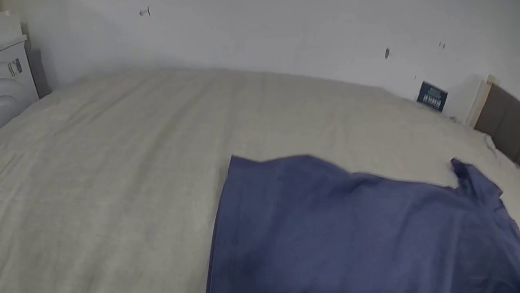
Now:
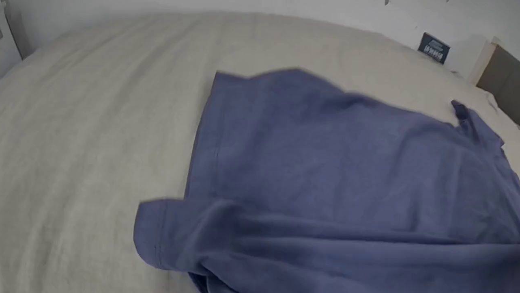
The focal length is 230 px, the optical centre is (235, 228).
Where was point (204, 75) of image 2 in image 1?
[219, 156]
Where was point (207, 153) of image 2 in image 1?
[224, 248]
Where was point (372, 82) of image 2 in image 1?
[375, 154]
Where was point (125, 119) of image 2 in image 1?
[146, 201]
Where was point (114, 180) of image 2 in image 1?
[138, 268]
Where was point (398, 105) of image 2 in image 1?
[400, 177]
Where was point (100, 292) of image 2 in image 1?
out of view
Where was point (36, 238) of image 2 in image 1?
out of view
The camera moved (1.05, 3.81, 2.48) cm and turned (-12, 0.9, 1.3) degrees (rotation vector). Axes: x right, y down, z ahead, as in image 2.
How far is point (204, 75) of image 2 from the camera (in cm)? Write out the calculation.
Same point in image 1: (219, 156)
Lens distortion: too large to triangulate
Estimated depth ≈ 25.4 cm
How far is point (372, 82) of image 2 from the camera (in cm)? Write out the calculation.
Same point in image 1: (375, 154)
Lens distortion: too large to triangulate
Estimated depth ≈ 28.6 cm
